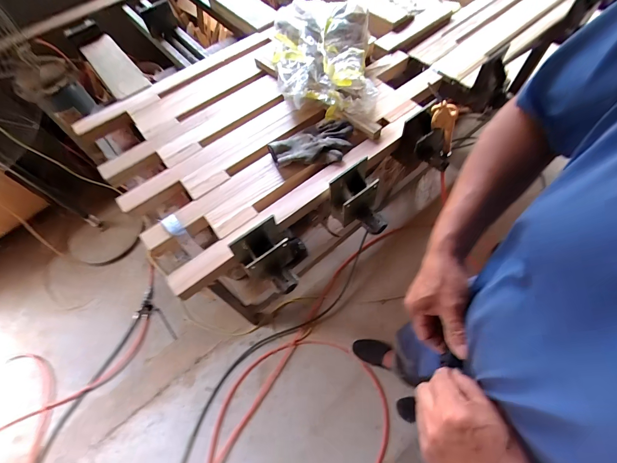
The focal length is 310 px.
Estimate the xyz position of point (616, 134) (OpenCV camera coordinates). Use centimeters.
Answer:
(22.0, -6.9, 21.8)

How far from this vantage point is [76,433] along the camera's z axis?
47.27 inches

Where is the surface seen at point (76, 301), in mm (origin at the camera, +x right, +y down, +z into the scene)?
(-1074, 322, 1414)

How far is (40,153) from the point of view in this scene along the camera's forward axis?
1.253 m

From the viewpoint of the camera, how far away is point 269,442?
116.5cm

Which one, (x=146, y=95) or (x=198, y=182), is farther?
(x=146, y=95)

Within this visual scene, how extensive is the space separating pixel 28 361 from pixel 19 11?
1609mm

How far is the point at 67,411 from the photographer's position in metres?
1.234

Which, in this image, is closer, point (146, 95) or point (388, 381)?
point (146, 95)

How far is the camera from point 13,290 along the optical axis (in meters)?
1.438

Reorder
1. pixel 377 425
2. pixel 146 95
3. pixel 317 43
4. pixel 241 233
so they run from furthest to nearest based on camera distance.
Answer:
pixel 377 425, pixel 146 95, pixel 317 43, pixel 241 233

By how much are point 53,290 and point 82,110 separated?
32.90 inches

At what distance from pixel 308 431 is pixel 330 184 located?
1.024 meters

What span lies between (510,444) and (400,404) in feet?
3.248

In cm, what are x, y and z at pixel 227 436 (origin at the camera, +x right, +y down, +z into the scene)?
(-31.0, 78.2, 116.8)

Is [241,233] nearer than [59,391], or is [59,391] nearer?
[241,233]

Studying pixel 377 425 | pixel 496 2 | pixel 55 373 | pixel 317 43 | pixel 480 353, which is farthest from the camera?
pixel 55 373

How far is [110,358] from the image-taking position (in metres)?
1.307

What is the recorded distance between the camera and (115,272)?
4.705 ft

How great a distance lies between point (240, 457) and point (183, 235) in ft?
3.118

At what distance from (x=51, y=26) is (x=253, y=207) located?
112.4cm

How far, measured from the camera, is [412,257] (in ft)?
4.705

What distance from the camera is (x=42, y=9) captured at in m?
1.449
